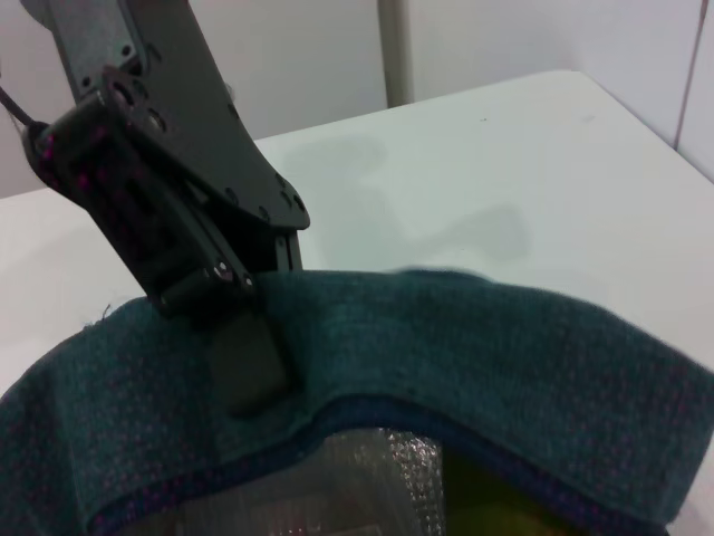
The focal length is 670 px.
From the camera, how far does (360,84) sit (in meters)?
1.289

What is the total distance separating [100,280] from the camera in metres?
0.519

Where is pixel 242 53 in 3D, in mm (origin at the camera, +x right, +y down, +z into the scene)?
(-220, -391, 1225)

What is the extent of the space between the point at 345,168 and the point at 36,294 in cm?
27.0

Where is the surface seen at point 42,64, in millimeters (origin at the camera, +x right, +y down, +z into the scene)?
(-576, -369, 1221)

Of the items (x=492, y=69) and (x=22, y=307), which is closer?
(x=22, y=307)

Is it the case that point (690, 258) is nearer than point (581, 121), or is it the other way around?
point (690, 258)

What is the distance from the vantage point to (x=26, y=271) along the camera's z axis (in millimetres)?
536

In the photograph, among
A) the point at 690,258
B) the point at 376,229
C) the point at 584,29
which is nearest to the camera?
the point at 690,258

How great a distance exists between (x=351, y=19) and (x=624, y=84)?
70.0cm

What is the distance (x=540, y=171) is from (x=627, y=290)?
0.497 feet

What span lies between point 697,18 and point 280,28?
2.769ft

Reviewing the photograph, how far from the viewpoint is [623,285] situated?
1.474ft

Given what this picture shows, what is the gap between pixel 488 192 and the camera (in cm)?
55.0

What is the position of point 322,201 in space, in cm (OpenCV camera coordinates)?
(-3.5, -5.8, 56.9)

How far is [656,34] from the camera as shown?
55.2cm

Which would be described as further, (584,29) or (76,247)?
(584,29)

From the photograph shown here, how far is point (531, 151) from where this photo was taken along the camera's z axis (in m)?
0.584

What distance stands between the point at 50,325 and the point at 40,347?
0.019 metres

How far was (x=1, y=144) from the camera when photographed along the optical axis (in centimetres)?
125.7

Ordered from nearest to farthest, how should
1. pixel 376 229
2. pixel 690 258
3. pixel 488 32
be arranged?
pixel 690 258 → pixel 376 229 → pixel 488 32

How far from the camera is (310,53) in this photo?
1239 millimetres

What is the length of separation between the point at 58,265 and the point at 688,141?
51.5 centimetres
